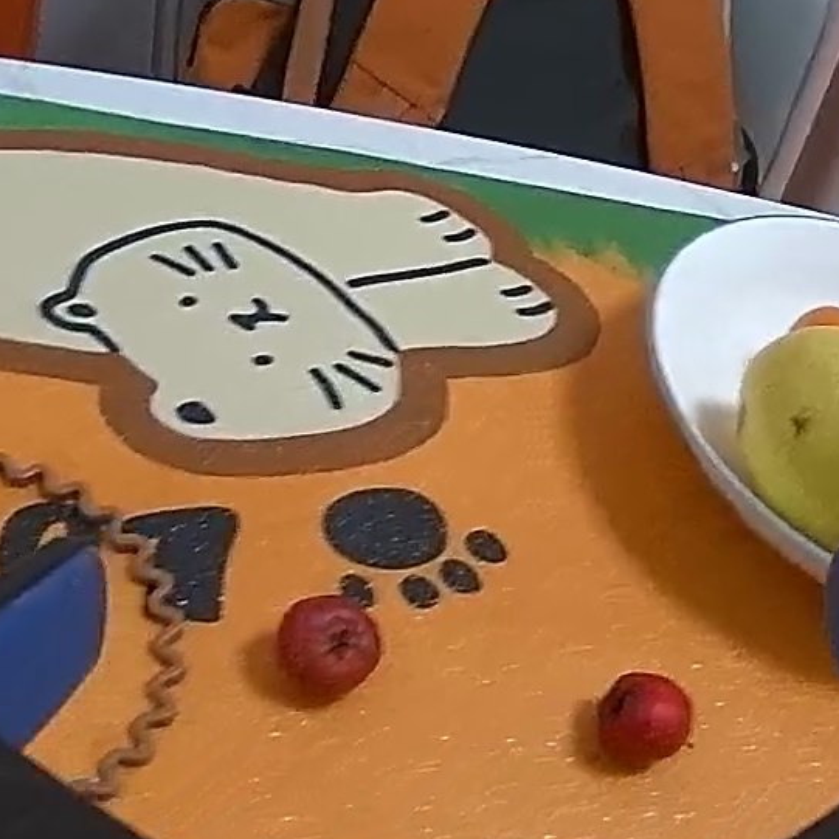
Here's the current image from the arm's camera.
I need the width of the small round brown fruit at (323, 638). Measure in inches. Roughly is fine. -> 1 in
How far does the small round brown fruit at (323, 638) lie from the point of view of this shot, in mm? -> 274 mm
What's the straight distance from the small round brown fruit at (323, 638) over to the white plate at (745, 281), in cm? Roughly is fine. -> 23 cm
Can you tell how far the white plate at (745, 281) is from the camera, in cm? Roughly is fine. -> 43 cm
